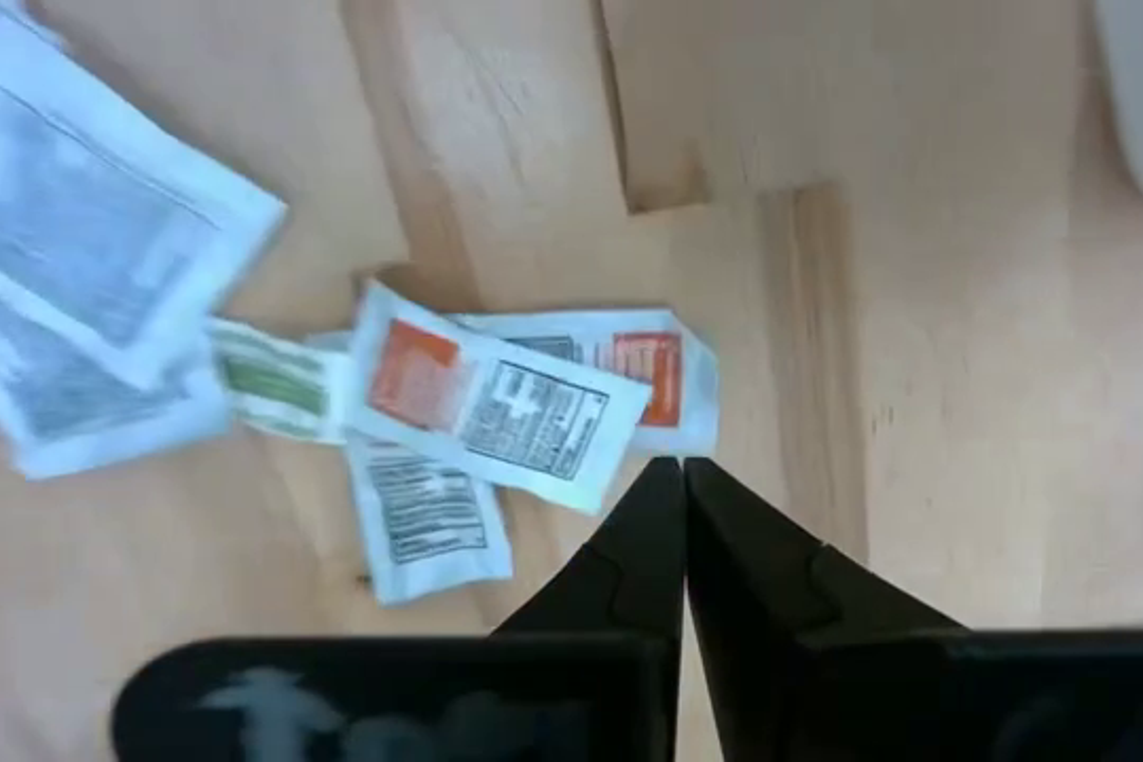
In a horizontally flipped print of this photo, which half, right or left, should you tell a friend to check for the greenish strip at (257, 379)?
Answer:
right
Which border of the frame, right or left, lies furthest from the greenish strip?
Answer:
right
